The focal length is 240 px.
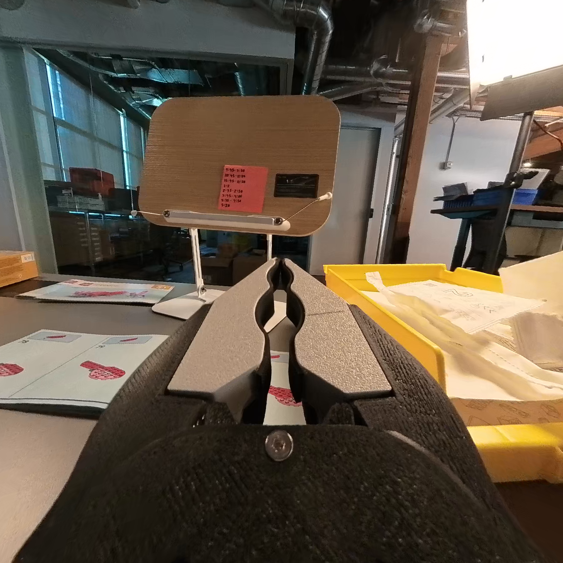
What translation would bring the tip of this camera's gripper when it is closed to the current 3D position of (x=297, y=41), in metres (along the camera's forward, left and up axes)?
(2.387, -0.169, 2.571)

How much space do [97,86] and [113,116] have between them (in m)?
0.87

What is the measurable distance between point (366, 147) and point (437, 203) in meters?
1.74

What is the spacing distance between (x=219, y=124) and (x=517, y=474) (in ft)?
1.74

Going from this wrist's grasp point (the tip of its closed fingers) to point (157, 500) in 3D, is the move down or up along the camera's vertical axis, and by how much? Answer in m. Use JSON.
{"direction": "down", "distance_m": 0.053}

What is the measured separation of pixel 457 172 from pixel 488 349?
553.5 cm

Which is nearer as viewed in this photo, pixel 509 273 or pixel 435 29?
pixel 509 273

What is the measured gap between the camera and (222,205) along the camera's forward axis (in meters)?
0.40

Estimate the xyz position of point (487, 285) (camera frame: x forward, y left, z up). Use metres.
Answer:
(0.317, -0.277, -0.006)

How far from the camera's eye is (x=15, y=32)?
2242 millimetres

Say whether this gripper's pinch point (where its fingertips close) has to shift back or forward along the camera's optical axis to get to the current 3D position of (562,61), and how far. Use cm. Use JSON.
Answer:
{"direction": "forward", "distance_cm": 33.1}

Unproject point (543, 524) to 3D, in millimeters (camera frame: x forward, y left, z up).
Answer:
(140, -155, -144)

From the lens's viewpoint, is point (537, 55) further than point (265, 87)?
No

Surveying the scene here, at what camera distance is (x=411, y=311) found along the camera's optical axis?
9.49 inches

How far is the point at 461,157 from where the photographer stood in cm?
428.0

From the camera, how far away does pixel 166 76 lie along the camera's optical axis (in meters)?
3.16

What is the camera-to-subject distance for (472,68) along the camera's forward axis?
1.673 feet

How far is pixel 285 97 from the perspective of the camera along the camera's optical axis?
39.4cm

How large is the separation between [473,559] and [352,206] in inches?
170.47

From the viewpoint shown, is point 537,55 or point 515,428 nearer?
point 515,428

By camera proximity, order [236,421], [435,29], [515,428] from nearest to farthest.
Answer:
[236,421] → [515,428] → [435,29]

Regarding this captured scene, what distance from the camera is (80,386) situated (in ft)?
0.70

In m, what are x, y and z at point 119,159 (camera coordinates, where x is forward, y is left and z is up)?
(4.726, 3.236, 2.444)

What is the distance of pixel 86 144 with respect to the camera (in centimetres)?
389.0

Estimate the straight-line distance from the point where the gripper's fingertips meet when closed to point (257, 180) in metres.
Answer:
0.29

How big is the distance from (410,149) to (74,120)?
15.864ft

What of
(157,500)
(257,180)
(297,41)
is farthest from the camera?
(297,41)
